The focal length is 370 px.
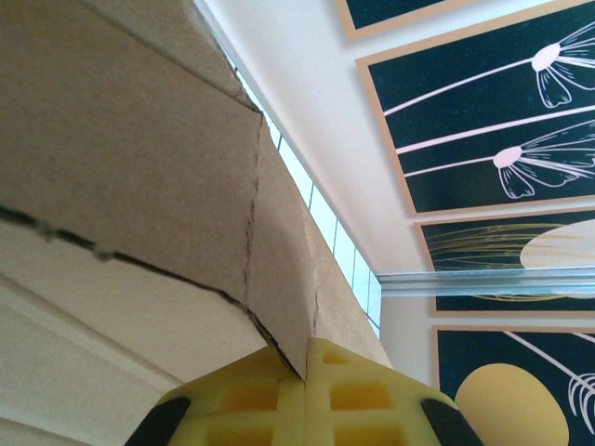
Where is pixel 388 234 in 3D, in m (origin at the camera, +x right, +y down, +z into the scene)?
(0.175, 0.018, 0.699)

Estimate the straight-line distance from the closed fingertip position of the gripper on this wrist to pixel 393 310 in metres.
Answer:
0.808

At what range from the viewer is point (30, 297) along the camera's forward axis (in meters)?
0.176

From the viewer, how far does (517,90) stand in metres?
0.390

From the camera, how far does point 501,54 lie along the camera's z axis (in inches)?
14.09

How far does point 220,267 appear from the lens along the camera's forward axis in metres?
0.064

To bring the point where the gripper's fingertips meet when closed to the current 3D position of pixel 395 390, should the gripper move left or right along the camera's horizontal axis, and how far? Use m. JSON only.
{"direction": "right", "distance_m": 0.017}

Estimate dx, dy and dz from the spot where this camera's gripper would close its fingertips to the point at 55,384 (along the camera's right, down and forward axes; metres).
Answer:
(-0.121, 0.045, 0.087)

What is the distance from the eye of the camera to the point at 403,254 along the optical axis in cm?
76.2

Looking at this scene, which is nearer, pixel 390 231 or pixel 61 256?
pixel 61 256

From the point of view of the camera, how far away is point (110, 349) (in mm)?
204

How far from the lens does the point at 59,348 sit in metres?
0.184

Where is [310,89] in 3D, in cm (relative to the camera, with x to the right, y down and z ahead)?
(1.8, -15.7, 42.5)

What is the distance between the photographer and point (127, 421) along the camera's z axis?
0.699 ft

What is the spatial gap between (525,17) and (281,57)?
231mm

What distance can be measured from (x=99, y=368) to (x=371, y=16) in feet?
1.174

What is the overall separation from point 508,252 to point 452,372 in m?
0.265

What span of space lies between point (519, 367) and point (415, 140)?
52.2 cm

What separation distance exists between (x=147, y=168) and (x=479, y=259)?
31.12 inches

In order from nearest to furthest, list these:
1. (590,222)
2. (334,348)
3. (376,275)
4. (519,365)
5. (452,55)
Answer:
1. (334,348)
2. (452,55)
3. (590,222)
4. (519,365)
5. (376,275)

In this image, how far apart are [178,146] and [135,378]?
0.197 metres

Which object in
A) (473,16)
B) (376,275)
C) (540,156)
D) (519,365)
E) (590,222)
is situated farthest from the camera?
(376,275)

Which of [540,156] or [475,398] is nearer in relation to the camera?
[540,156]

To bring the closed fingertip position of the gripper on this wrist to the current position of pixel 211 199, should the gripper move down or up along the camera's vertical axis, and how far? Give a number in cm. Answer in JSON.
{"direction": "up", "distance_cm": 3.9}

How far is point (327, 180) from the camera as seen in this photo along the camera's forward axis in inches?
22.50

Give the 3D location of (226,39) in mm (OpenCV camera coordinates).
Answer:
(-69, -185, 363)
